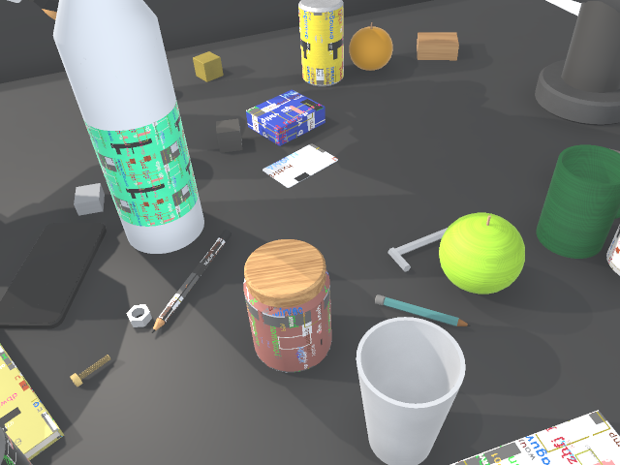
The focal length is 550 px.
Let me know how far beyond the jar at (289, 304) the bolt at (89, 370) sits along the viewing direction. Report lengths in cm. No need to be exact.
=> 6 centimeters
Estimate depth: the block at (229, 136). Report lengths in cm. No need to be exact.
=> 72 centimeters
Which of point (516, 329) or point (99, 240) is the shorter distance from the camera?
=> point (516, 329)
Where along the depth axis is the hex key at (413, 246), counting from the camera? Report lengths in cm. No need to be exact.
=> 58 centimeters
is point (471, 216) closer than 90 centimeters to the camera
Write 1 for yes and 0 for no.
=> 1
